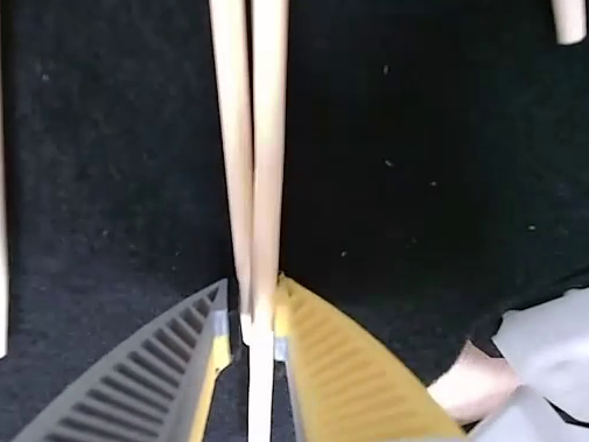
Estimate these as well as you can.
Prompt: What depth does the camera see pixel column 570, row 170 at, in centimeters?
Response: 12.1cm.

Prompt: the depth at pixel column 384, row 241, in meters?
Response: 0.125m.

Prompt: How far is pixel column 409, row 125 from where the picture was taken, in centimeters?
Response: 11.1cm.

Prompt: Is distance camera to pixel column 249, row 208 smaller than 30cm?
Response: Yes.

